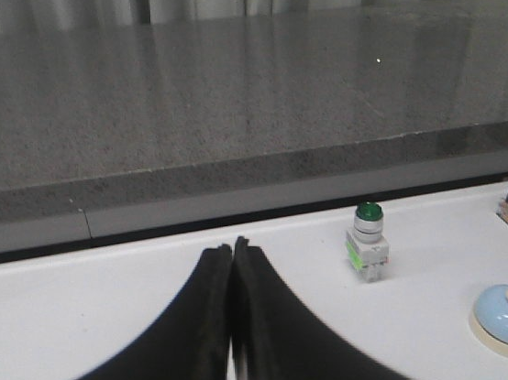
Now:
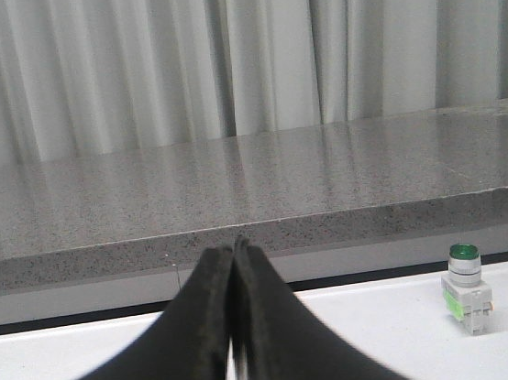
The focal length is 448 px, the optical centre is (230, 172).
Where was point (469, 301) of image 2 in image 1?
[368, 257]
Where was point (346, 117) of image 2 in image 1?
[270, 10]
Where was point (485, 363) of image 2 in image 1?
[373, 312]
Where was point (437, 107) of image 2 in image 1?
[363, 4]
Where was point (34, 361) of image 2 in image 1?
out of view
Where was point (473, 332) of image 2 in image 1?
[368, 280]
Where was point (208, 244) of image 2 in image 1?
[118, 191]
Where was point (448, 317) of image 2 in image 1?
[348, 262]
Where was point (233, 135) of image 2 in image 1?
[147, 21]
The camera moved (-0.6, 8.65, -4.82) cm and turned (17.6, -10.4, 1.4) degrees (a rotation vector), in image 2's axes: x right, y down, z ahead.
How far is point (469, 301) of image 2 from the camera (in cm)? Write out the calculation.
In image 1: (368, 257)
Lens distortion: small
With the camera's turn undone = (368, 257) rotated by (-17.6, 10.4, -1.4) degrees = (492, 423)
Parallax in y = 423 - 301 = 122 px
Pixels from centre = 423 - 172 = 251 px
Depth = (focal length * move down - pixels from centre * move ahead) / parallax = (448 * 8.65 - 251 * (-4.82)) / 122 = (3875.2 - (-1209.82)) / 122 = 5085.02 / 122 = 41.7 cm
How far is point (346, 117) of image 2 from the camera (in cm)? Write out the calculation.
In image 1: (270, 10)
Lens distortion: small
With the camera's turn undone = (270, 10) rotated by (-17.6, 10.4, -1.4) degrees = (348, 150)
Parallax in y = 150 - 117 = 33 px
Pixels from centre = 150 - 172 = -22 px
Depth = (focal length * move down - pixels from centre * move ahead) / parallax = (448 * 8.65 - (-22) * (-4.82)) / 33 = (3875.2 - 106.04) / 33 = 3769.16 / 33 = 114.2 cm
